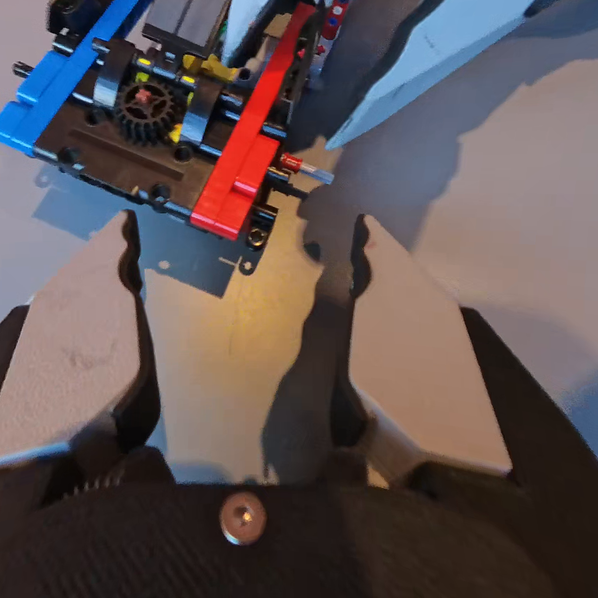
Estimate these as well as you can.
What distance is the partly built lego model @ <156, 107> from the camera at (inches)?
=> 4.4
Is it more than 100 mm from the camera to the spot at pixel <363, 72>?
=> Yep.
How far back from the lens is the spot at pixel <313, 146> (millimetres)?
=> 183
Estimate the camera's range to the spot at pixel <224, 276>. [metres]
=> 0.162
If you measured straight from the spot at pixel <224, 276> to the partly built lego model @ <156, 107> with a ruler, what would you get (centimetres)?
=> 7.3
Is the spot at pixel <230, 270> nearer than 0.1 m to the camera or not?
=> Nope.
